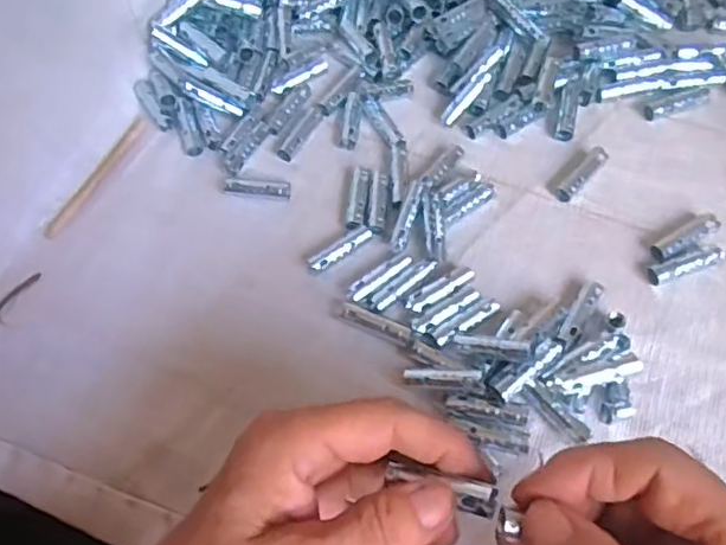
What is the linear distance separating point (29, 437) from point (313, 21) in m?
0.31

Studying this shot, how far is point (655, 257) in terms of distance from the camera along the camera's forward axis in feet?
1.18

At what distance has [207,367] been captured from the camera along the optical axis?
1.107 ft

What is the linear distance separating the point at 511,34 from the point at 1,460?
1.288 feet

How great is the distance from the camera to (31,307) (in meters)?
0.36

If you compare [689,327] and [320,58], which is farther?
[320,58]

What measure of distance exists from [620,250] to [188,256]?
23.9 cm

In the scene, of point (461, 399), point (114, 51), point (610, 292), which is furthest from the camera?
point (114, 51)

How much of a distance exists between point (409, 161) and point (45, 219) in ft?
0.73

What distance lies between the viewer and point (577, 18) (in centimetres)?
42.5

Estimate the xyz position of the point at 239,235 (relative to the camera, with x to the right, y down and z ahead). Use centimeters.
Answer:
(-7.1, -2.2, 37.5)

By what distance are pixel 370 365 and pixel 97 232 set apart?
7.12 inches

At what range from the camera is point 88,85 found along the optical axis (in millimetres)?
388

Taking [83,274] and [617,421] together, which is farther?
[83,274]

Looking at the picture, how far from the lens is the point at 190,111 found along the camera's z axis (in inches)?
16.12

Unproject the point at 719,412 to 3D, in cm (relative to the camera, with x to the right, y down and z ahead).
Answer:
(16.9, 6.6, 32.2)

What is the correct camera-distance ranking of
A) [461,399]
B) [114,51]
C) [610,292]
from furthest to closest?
[114,51] > [610,292] > [461,399]

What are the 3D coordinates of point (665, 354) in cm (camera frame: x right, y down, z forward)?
(15.1, 4.1, 33.7)

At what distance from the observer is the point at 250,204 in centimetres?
38.5

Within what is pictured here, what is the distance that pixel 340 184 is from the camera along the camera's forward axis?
1.280 feet

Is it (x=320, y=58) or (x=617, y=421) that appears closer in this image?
(x=617, y=421)

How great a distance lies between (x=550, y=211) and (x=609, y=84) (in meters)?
0.10

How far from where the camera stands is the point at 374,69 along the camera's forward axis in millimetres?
419
